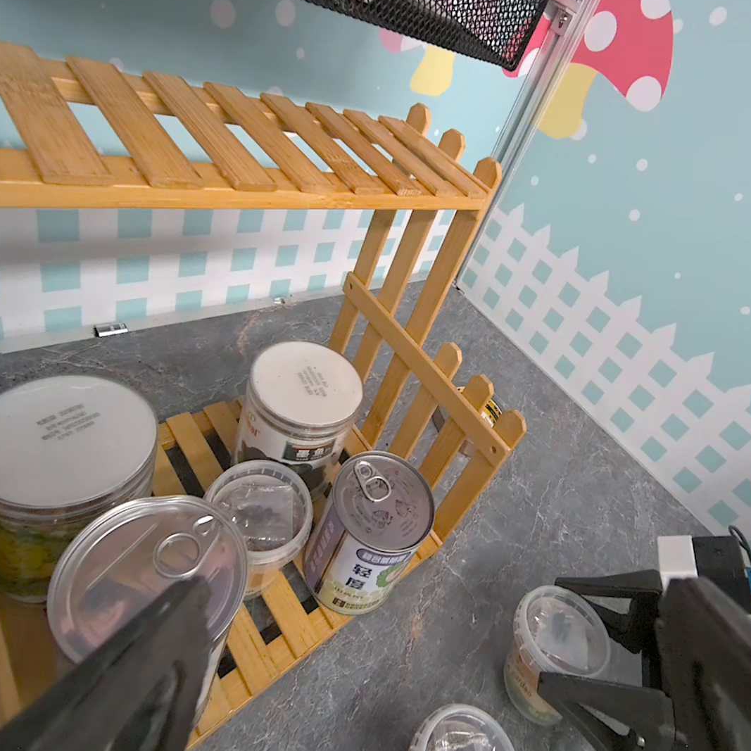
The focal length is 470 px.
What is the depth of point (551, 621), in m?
0.350
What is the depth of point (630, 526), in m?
0.570
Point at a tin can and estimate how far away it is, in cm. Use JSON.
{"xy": [374, 526], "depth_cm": 30.9}
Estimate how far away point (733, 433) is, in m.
0.654
